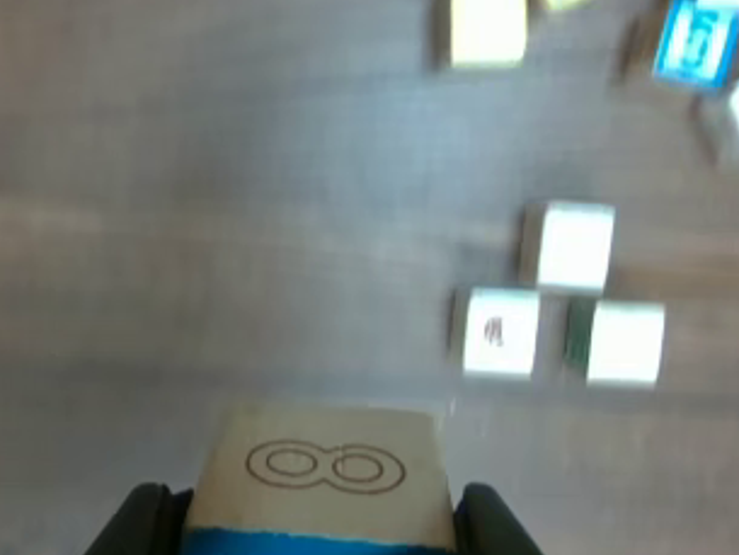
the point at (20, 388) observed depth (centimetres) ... 34.9
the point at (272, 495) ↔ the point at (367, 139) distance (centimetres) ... 28.6
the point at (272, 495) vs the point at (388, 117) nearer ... point at (272, 495)
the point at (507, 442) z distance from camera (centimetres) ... 37.8
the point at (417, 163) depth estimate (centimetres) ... 35.8
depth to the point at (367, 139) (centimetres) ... 35.4
